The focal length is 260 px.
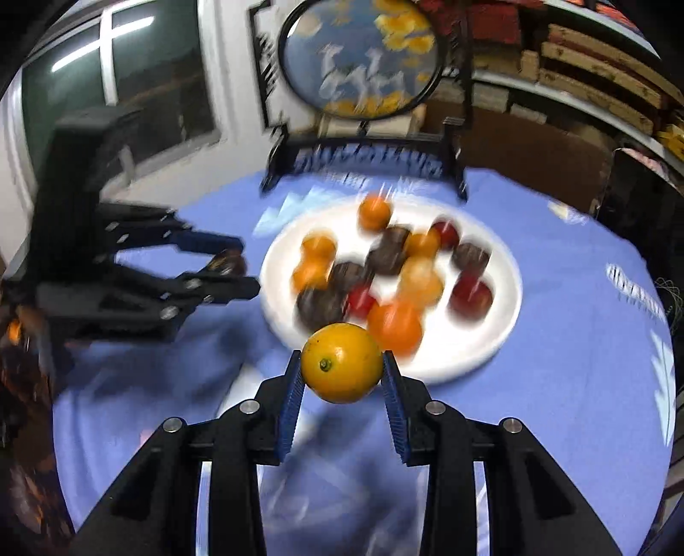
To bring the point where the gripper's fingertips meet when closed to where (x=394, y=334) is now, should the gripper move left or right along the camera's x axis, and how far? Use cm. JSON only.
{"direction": "right", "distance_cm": 3.4}

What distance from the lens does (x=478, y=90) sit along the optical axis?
2.558 feet

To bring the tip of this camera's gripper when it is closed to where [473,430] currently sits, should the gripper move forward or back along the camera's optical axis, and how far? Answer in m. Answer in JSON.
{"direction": "back", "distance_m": 0.064}

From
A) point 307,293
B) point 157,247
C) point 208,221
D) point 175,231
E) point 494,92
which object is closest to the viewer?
point 175,231

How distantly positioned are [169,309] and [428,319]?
19.9cm

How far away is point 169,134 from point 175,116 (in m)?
0.102

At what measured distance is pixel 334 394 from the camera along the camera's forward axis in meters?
0.097

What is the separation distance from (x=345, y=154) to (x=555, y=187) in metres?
0.890

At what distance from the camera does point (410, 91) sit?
350 millimetres

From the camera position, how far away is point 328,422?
6.79 inches

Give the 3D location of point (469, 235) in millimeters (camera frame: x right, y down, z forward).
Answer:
(148, -65, 282)

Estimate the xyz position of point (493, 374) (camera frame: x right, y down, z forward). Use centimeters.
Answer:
(12.4, 6.9, 18.4)

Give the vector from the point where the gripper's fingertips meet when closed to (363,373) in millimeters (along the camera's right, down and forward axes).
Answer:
(7, -5, -31)

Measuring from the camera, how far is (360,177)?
0.490m

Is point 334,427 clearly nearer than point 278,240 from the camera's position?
Yes

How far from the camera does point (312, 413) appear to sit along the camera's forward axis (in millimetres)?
178

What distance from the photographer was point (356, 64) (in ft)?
1.096

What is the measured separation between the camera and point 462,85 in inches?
12.49

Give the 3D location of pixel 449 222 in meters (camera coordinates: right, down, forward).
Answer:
(0.119, -0.078, 0.272)

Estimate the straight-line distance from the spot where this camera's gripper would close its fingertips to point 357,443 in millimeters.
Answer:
76

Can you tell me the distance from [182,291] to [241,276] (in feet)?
0.174

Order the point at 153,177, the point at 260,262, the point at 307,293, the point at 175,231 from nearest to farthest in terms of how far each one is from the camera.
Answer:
the point at 175,231, the point at 307,293, the point at 260,262, the point at 153,177

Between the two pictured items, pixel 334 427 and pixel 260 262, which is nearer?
pixel 334 427

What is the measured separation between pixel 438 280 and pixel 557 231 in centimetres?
31.6

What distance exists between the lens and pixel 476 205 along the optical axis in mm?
392

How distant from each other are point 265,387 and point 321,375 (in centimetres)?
2.2

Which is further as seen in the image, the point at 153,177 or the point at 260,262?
the point at 153,177
